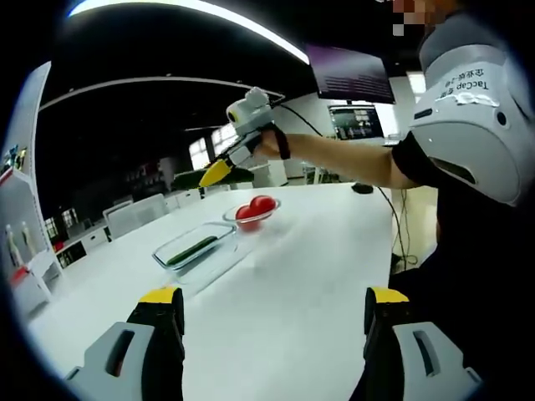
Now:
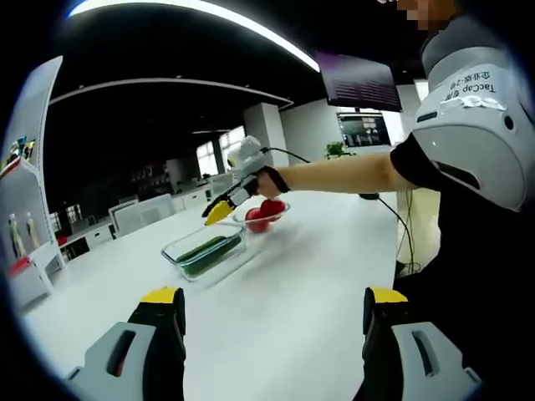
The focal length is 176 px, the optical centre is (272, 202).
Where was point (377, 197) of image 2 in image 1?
[371, 191]
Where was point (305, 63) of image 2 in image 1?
[295, 56]
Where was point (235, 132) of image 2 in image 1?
[227, 127]
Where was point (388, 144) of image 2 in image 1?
[381, 136]
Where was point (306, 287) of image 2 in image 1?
[300, 287]
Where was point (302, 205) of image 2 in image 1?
[294, 201]
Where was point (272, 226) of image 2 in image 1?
[263, 224]
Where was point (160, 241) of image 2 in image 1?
[152, 243]
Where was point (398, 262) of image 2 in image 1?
[394, 255]
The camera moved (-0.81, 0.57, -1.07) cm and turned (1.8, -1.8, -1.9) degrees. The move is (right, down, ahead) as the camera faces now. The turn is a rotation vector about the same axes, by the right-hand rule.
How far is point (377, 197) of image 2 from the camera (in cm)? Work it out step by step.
In image 1: (371, 191)
Lens distortion: too large to triangulate
Depth by eye ≈ 56.6 cm
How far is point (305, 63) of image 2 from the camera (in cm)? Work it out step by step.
In image 1: (295, 56)
Lens distortion: too large to triangulate
Depth by eye ≈ 220.0 cm
